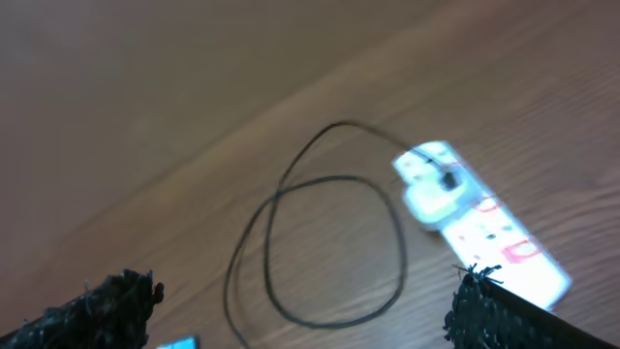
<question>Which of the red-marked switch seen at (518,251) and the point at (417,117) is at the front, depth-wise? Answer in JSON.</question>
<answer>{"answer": "red-marked switch seen at (518,251)"}</answer>
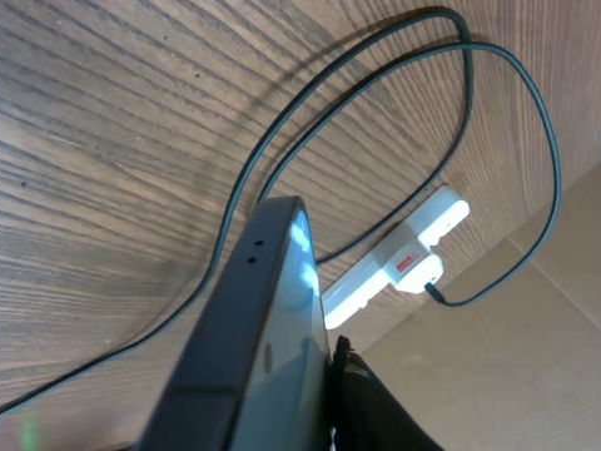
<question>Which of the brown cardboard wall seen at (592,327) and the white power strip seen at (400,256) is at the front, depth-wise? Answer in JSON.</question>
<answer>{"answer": "white power strip"}</answer>
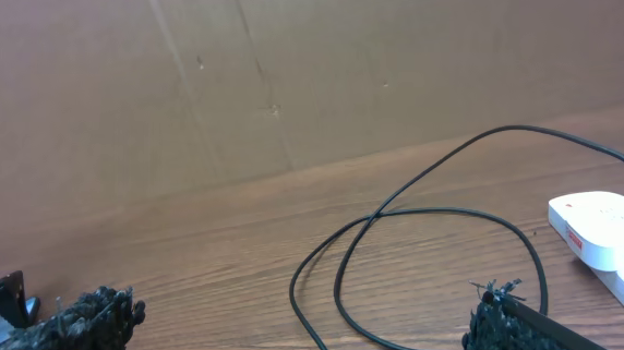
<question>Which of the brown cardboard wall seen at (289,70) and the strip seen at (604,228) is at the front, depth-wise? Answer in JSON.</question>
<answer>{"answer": "strip"}</answer>
